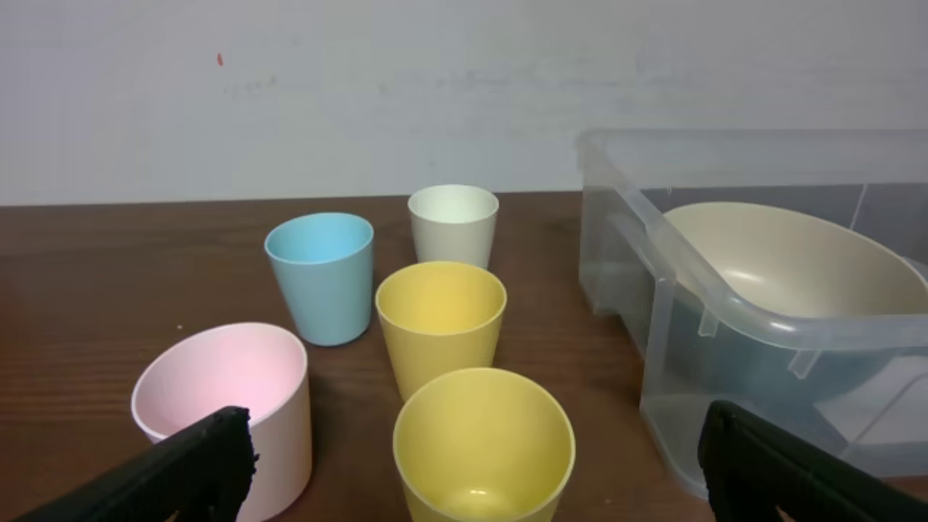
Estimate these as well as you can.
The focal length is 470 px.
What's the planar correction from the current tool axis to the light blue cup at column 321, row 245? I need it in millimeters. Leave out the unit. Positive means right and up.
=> [-113, -77]
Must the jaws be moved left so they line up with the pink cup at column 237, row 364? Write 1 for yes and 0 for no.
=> 1
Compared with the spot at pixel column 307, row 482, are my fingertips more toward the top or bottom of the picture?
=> top
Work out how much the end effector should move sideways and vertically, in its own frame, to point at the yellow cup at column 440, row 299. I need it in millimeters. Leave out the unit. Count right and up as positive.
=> [-18, -90]
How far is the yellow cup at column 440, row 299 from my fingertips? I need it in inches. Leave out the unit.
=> 9
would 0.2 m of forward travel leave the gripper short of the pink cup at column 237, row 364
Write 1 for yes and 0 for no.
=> 0
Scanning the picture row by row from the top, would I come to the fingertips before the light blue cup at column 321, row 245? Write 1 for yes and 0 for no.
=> 0
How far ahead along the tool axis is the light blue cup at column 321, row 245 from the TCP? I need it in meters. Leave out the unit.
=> 0.26
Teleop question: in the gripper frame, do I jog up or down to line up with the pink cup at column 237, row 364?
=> down
